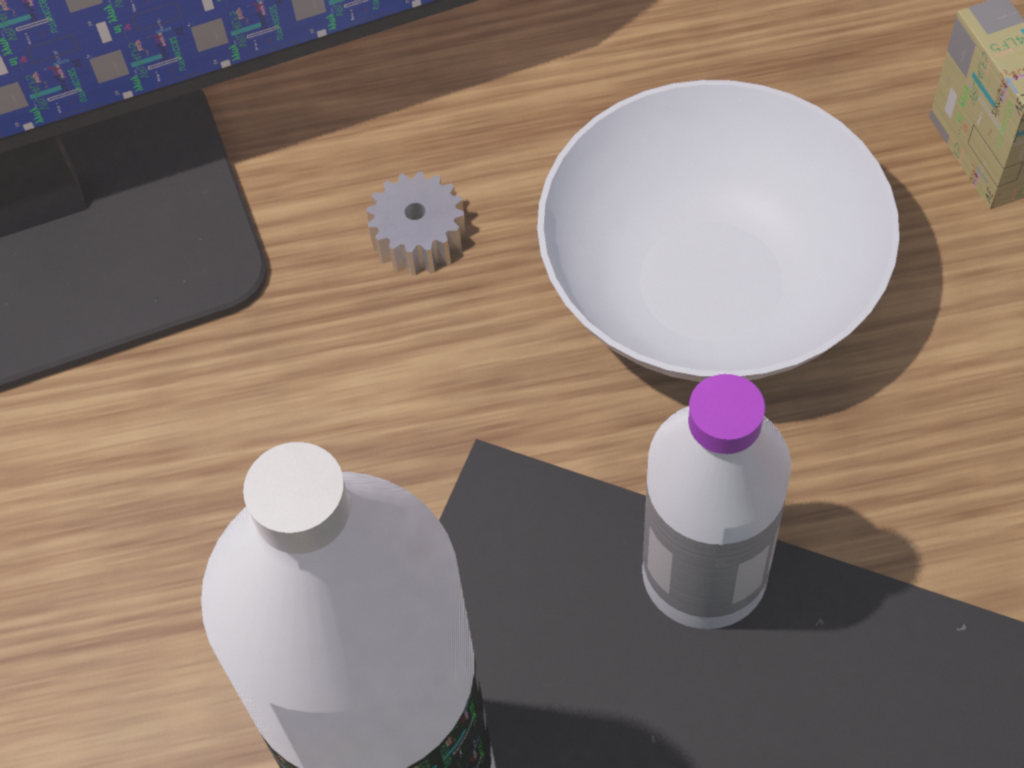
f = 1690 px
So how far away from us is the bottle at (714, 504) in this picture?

Approximately 69.9 cm.

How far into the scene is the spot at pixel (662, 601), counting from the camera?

Approximately 80.1 cm.

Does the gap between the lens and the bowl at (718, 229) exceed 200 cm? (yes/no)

No.

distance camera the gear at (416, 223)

Approximately 90.2 cm.

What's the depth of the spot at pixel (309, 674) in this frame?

Approximately 54.4 cm.

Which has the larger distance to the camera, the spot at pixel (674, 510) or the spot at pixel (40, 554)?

The spot at pixel (40, 554).

